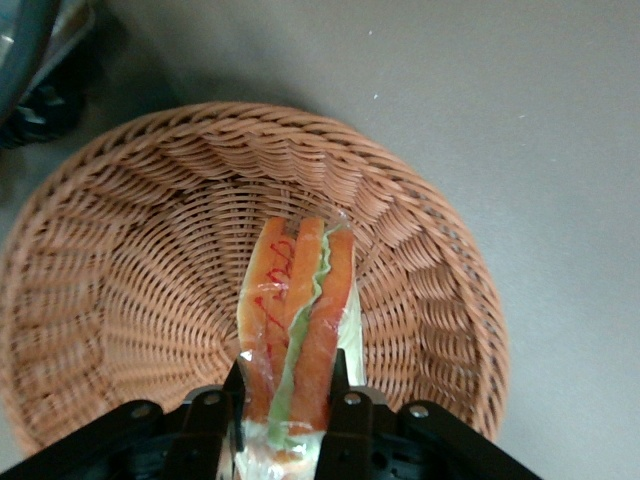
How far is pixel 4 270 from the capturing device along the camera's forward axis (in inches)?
8.47

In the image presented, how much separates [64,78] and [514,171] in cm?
27.9

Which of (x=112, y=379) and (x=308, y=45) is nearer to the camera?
(x=308, y=45)

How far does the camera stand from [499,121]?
23.4cm

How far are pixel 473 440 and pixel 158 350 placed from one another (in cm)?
22.2

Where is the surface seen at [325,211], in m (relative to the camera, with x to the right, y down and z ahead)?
(0.002, -0.020, 0.236)

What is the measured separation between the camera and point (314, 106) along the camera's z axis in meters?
0.238

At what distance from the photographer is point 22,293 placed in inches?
8.79

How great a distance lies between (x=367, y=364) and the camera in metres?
0.246

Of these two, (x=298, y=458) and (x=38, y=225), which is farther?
(x=38, y=225)

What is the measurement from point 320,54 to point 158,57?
0.101 m

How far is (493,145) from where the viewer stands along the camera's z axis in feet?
0.775

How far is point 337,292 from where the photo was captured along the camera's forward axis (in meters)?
0.150

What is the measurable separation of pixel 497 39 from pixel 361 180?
121 mm

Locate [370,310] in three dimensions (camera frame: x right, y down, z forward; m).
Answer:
(0.030, 0.040, 0.241)

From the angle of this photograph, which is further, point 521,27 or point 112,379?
point 112,379

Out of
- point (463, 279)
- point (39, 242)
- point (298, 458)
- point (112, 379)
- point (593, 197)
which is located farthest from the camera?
point (112, 379)

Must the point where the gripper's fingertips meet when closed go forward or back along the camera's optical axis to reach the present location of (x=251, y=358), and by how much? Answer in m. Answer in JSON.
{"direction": "back", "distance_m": 0.026}

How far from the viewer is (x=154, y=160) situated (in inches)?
8.33

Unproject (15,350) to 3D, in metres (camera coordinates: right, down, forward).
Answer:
(-0.183, 0.063, 0.230)

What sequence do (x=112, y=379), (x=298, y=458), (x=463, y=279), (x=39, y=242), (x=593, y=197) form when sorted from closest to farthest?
1. (x=298, y=458)
2. (x=463, y=279)
3. (x=39, y=242)
4. (x=593, y=197)
5. (x=112, y=379)

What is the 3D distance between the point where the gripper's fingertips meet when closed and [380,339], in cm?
9.4

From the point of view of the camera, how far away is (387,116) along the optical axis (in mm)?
237

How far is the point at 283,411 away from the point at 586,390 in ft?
0.789

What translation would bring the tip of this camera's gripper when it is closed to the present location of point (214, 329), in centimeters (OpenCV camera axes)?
(-5.9, 0.3, 9.0)

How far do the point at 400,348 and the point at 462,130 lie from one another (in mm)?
141

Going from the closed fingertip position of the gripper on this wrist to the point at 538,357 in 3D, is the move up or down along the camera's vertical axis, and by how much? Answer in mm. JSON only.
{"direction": "down", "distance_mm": 23}
